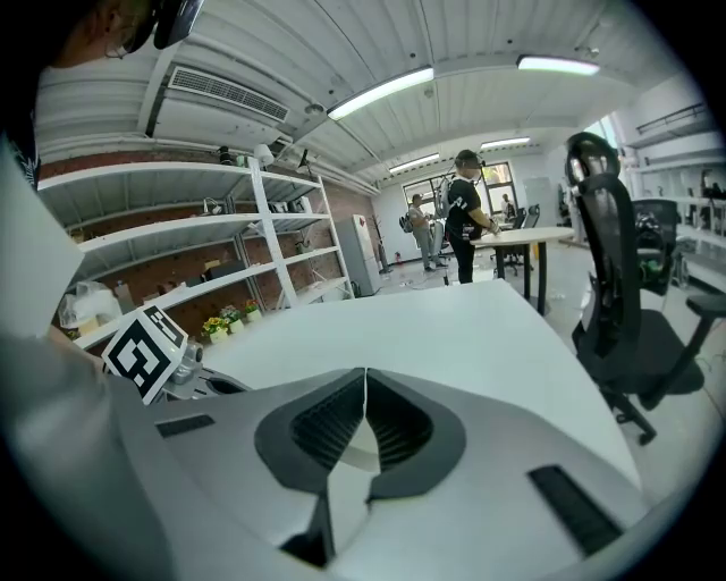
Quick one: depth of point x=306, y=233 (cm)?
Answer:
256.2 cm.
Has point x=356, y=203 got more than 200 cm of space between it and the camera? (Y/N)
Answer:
Y.
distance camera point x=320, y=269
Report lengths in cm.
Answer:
286.7 cm.
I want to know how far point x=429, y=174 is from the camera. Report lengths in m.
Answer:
4.542 m.
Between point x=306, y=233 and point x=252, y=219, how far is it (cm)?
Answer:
141.5 cm.
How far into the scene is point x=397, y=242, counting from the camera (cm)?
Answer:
551.2 cm.
